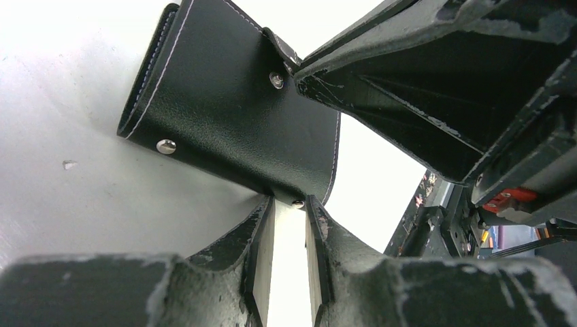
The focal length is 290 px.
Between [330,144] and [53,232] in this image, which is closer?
[53,232]

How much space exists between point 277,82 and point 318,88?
1.23 inches

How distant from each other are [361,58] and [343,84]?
0.019 m

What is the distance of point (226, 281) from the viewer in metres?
0.049

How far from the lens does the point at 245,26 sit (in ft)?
0.455

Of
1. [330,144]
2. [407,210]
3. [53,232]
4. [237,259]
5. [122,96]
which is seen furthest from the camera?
[407,210]

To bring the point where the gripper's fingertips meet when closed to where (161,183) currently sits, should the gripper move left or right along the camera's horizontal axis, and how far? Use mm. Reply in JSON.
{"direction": "left", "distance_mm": 51}

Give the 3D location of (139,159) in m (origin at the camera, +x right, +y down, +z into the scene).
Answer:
(-0.060, -0.002, 0.115)

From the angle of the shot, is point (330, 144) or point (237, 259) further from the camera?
point (330, 144)

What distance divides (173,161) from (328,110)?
91 millimetres

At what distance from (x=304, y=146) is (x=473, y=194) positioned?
0.081m

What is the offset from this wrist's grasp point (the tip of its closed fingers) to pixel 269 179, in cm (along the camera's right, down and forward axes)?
(-0.9, -1.1, -0.9)

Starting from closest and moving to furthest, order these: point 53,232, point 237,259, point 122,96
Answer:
1. point 237,259
2. point 53,232
3. point 122,96

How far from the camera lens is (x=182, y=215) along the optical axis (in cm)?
12.2

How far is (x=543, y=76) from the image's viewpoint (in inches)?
2.43

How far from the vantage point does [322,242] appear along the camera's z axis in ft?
0.285

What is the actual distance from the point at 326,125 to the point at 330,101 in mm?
42

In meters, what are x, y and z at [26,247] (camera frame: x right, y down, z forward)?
(-0.081, 0.025, 0.088)

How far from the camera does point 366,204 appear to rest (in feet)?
0.713

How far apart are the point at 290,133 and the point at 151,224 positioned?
0.076m

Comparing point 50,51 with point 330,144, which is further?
point 330,144

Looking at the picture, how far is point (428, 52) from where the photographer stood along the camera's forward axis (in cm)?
8.5

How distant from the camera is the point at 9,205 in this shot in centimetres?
8.7

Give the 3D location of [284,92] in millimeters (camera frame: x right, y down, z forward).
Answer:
(-5, -36, 150)

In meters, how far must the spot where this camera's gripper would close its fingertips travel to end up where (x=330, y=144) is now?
0.044

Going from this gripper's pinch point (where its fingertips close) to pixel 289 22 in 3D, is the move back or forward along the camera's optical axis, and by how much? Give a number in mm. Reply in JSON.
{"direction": "forward", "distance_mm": 45}

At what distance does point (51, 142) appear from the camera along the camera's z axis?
9.7 centimetres
